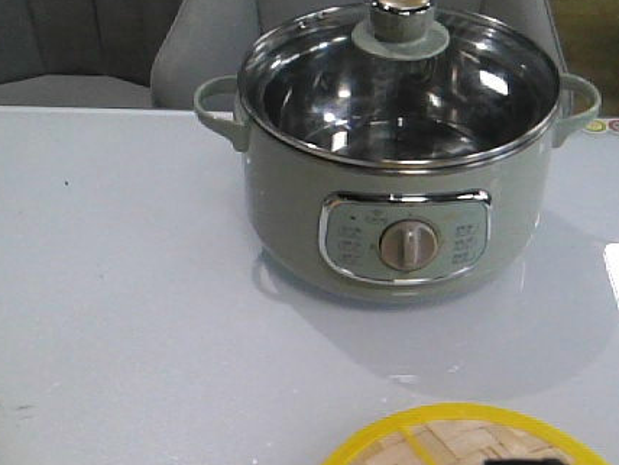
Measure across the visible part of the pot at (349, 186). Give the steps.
True size ~ 25.2 cm
Edge pixels: (242, 65), (536, 222)
Size in the image = sqrt((536 - 242)**2 + (222 - 65)**2) = 333 px
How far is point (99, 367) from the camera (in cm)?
52.4
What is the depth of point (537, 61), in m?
0.549
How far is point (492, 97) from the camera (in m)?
0.542
